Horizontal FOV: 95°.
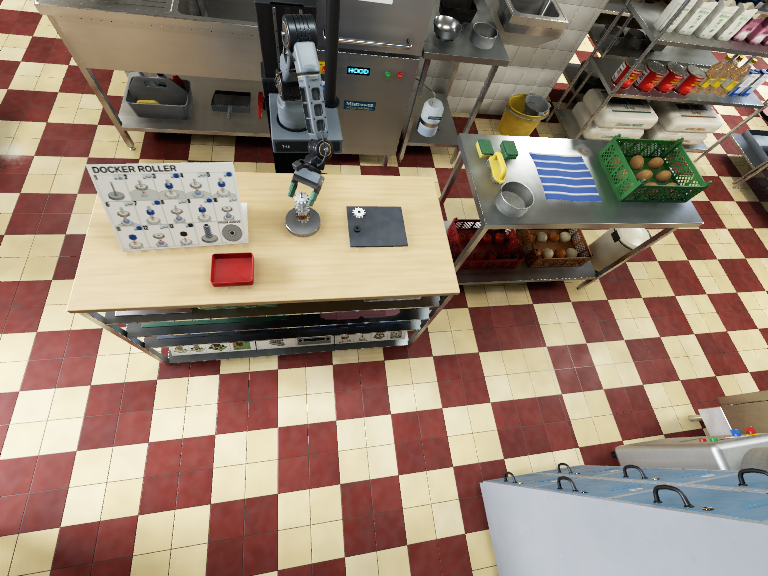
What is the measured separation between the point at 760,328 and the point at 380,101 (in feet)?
10.82

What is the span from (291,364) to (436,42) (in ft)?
6.72

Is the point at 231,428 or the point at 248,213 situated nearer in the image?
the point at 248,213

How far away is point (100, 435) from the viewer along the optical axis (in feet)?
5.58

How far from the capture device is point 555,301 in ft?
8.14

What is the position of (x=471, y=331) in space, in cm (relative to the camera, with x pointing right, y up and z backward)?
(56.6, -28.1, -227.1)

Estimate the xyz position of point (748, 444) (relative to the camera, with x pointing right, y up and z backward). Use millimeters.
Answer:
(1590, -683, -1532)

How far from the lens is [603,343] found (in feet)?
7.87

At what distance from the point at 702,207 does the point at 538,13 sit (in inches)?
90.76

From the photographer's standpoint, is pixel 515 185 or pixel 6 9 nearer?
pixel 515 185

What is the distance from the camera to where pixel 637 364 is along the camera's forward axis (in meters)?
2.37

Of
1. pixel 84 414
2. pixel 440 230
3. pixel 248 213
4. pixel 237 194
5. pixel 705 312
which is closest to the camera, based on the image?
pixel 237 194

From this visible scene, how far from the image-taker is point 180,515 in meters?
1.62

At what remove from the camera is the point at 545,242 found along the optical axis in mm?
2429

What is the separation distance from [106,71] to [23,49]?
608mm

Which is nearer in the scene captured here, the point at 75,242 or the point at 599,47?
the point at 75,242

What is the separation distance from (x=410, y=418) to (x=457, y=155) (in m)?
2.02

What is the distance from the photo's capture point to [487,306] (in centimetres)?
237.2

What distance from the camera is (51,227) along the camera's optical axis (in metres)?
2.10

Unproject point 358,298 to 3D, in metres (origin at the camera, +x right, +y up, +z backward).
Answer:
(-0.097, -0.040, -1.330)

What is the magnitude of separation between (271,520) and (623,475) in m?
1.57

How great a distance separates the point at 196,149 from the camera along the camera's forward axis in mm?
2521

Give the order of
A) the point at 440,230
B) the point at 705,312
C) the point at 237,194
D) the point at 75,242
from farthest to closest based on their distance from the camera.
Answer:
1. the point at 705,312
2. the point at 75,242
3. the point at 440,230
4. the point at 237,194
